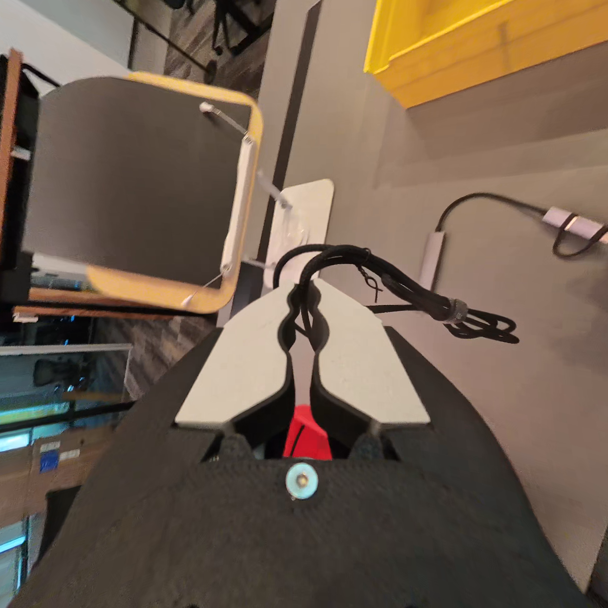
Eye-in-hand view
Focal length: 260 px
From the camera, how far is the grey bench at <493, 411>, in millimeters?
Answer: 294 mm
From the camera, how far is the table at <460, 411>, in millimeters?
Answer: 65 mm
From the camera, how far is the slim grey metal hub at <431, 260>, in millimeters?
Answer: 348 mm
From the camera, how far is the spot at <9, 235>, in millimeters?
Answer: 1162 mm
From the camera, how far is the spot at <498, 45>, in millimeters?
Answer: 274 mm
